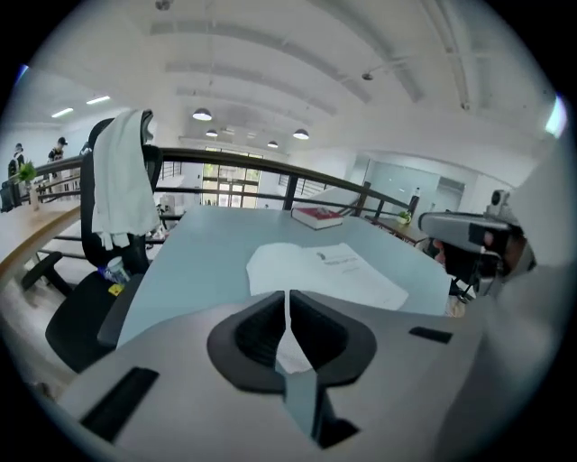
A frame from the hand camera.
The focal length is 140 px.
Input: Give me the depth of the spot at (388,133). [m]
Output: roughly 2.697 m
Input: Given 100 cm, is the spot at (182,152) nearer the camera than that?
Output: yes
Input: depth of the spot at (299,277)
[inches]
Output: roughly 11.6 in
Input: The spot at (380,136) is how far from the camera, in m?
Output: roughly 2.920 m
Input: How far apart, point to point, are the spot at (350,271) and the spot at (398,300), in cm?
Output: roughly 14.1 cm
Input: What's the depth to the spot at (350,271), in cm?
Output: roughly 33.1 cm
